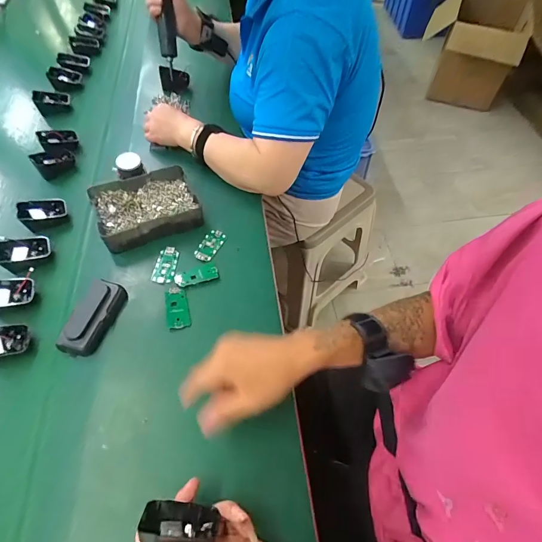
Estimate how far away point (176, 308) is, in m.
0.479
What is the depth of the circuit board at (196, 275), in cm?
51.3
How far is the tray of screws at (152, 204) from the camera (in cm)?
56.3
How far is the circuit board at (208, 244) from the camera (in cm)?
55.0
